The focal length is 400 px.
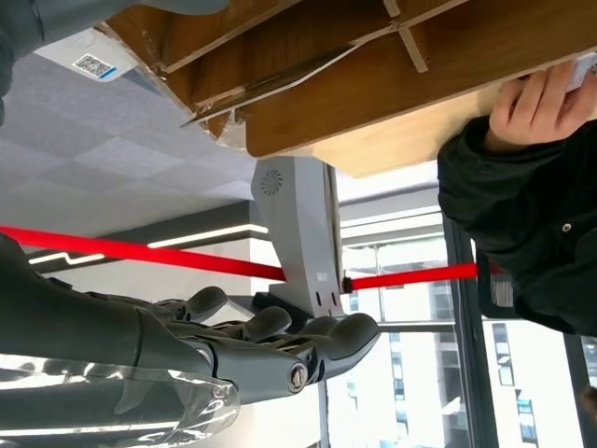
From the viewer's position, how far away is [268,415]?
3.081 meters

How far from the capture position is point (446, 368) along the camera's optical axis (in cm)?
346.0

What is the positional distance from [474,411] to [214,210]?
2.553 m

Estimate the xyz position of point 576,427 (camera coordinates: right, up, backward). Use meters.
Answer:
(1.874, -1.377, -2.841)

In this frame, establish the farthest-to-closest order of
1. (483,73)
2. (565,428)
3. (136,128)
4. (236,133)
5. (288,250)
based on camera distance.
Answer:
(565,428) > (136,128) > (288,250) > (236,133) > (483,73)

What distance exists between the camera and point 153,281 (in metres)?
3.722

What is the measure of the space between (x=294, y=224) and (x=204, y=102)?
1148 mm

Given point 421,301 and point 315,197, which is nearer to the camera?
point 315,197

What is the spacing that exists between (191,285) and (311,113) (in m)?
3.442

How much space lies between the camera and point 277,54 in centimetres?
17.9

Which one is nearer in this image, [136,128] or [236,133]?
[236,133]

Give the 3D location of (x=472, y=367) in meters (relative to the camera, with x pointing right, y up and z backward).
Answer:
(1.307, -1.083, -3.117)

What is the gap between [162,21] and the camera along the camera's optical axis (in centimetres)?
18.8

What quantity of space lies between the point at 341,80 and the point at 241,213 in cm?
317.0

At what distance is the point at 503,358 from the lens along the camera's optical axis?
314.6cm

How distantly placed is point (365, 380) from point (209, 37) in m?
3.984

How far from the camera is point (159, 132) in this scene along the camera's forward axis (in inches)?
80.43

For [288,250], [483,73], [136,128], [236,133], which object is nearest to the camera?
[483,73]

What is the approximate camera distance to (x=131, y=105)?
70.55 inches

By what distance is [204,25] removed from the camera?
0.572ft

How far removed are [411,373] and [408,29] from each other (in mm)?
3831

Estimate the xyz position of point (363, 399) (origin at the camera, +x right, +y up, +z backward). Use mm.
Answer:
(596, -1625, -3757)

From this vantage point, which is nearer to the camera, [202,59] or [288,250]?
[202,59]
